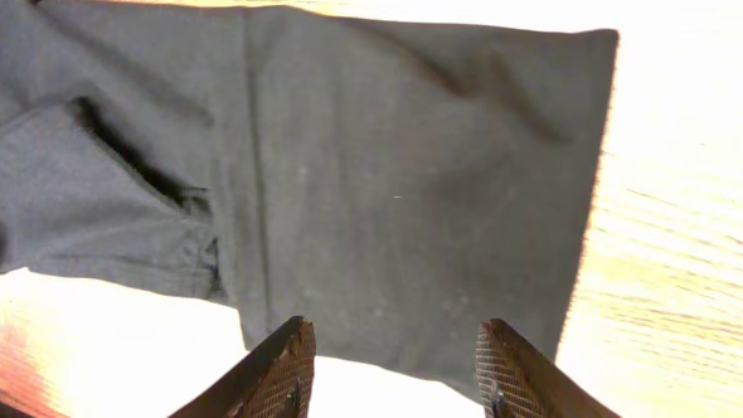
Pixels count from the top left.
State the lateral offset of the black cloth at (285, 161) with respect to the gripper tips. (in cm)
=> 6 cm left
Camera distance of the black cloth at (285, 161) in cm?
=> around 22 cm
